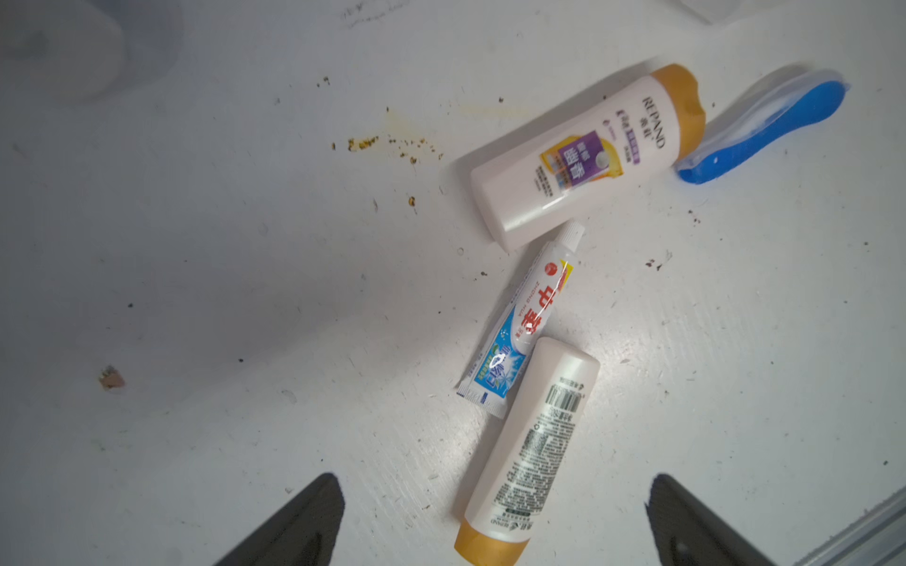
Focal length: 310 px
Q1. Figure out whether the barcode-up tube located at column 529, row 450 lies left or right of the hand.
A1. right

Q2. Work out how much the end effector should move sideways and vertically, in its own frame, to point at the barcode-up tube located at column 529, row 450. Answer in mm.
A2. 25 millimeters right, 50 millimeters down

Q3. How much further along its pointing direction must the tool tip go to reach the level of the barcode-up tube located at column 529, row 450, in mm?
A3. 52 millimeters

